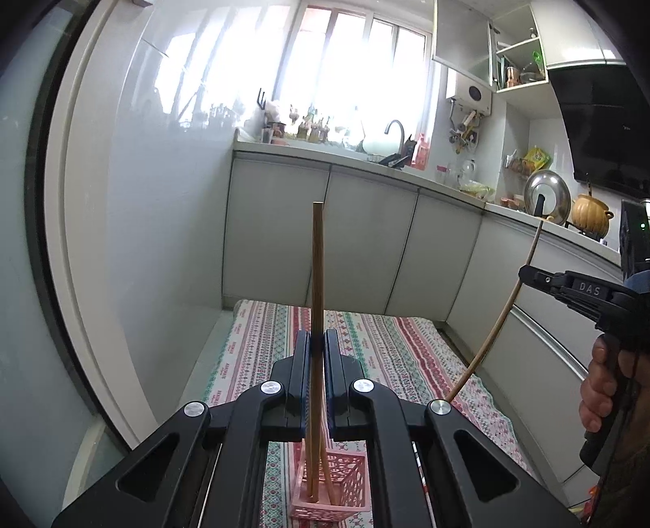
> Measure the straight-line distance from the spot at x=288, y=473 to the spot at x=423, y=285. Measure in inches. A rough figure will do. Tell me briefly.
About 44 inches, straight-line.
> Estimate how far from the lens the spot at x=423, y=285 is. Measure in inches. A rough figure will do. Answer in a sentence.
Its depth is about 47 inches.
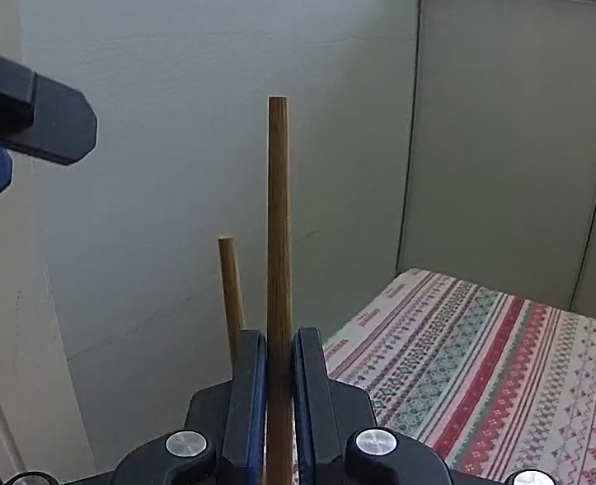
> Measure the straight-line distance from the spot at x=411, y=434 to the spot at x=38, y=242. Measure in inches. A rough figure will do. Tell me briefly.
About 12 inches, straight-line.
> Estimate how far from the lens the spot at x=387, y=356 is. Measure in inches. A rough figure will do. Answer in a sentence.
Its depth is about 19 inches.
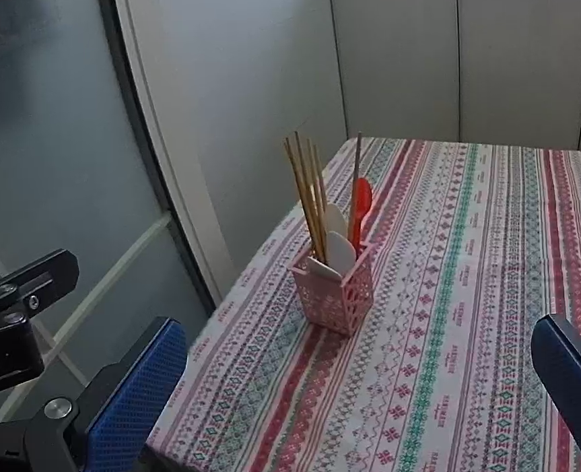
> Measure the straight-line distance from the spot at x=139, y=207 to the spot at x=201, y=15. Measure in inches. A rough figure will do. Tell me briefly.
About 17 inches, straight-line.
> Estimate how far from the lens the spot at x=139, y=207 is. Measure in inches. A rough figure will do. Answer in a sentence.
Its depth is about 21 inches.
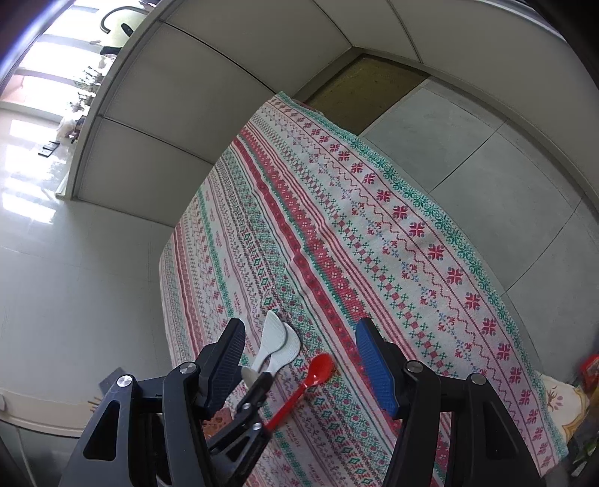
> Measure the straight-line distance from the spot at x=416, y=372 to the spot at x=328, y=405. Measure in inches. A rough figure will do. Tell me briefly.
About 8 inches, straight-line.
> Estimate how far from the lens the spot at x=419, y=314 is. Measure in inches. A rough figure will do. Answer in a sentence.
Its depth is about 7 inches.
